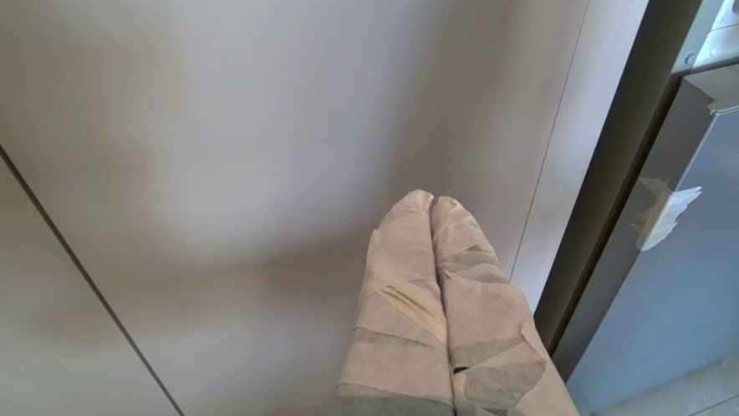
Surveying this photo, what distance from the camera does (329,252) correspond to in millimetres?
566

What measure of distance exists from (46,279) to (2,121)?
15.5cm

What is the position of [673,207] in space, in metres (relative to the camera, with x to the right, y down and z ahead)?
(0.325, -0.001, 0.584)

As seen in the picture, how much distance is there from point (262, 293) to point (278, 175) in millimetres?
157

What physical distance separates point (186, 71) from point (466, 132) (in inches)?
10.09

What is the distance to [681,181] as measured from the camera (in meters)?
0.553

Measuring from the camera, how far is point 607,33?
498mm

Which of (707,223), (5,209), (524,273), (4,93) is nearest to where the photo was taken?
(4,93)

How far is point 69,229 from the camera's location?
0.430 m

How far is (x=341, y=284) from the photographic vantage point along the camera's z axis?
0.611 m

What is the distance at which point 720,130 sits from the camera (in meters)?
0.515

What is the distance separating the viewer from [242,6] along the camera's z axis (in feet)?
1.194

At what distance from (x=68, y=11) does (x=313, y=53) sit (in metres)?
0.154

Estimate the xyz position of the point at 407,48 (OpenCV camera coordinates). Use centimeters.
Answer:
(2.9, -12.2, 43.1)

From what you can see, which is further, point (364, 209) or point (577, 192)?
point (577, 192)

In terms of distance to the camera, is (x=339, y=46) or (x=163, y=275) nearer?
(x=339, y=46)

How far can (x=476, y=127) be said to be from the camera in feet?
1.704
